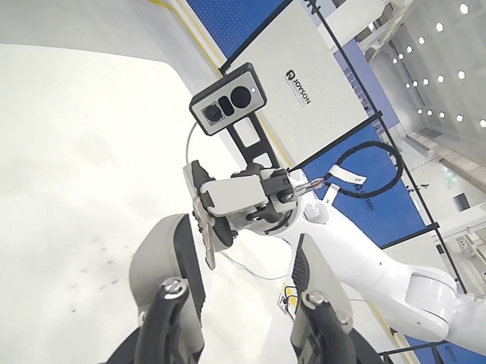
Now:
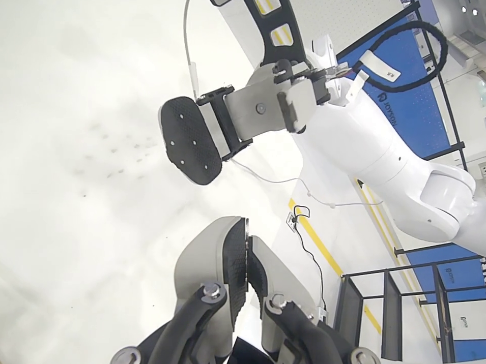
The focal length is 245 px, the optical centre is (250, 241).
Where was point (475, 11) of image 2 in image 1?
[429, 112]
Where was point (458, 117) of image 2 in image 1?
[427, 199]
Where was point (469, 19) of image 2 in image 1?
[425, 118]
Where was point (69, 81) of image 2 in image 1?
[75, 199]
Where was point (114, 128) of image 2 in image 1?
[112, 240]
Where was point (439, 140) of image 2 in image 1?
[414, 219]
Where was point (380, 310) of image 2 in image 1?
out of view
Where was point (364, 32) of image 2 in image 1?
[336, 136]
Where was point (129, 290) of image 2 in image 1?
out of view
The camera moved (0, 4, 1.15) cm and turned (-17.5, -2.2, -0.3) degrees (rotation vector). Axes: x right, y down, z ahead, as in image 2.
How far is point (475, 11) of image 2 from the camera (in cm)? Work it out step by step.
Match in image 1: (429, 112)
Lens distortion: too large to triangulate
Estimated depth ≈ 480.8 cm
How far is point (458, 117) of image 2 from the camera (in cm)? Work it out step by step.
Match in image 1: (427, 199)
Lens distortion: too large to triangulate
Estimated depth ≈ 489.3 cm
